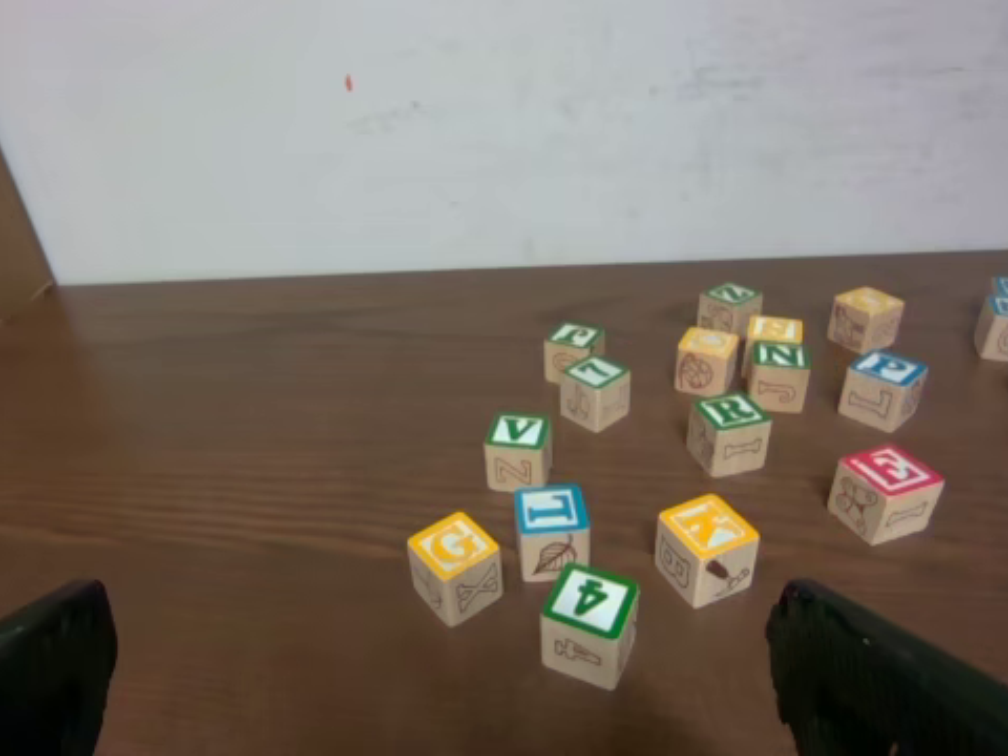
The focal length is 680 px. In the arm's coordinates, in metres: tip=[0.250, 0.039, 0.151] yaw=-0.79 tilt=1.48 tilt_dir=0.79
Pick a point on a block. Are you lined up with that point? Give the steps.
Block: pixel (591, 605)
Where the gripper would land if it went straight down: below the picture
Gap right in the picture ≈ 0.047 m
Gap up in the picture ≈ 0.111 m
Picture right, in the arm's axes = (cos(yaw), sin(yaw)) = (cos(-0.79), sin(-0.79)) = (0.704, -0.710)
Picture up, in the arm's axes = (-sin(yaw), cos(yaw)) = (0.710, 0.704)
Move = gap right * picture right + gap up * picture up = 0.047 * (0.704, -0.710) + 0.111 * (0.710, 0.704) = (0.112, 0.045) m
Target = tip + move = (0.250, 0.039) + (0.112, 0.045) = (0.362, 0.084) m
Length of the move = sqrt(0.112^2 + 0.045^2) = 0.121 m
Lined up (within 0.02 m)? 0.121 >= 0.02, so no
